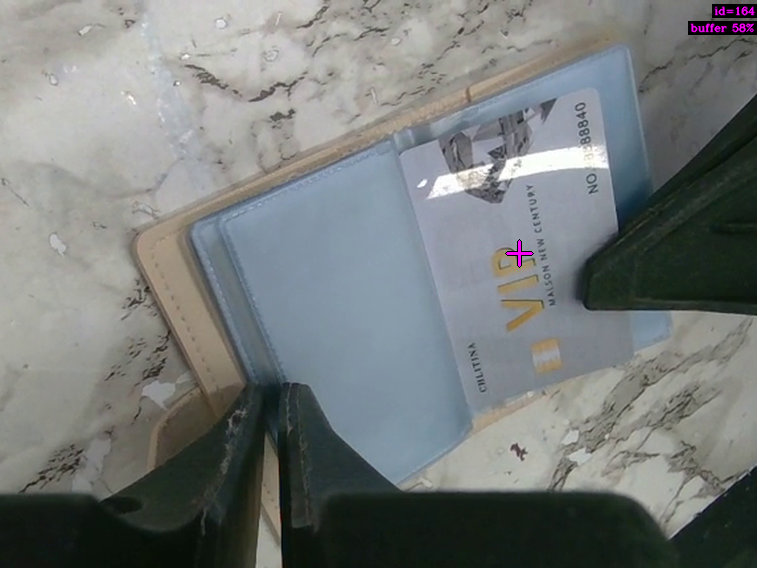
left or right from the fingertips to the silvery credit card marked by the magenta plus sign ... Right
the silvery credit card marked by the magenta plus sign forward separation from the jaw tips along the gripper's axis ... 4 centimetres
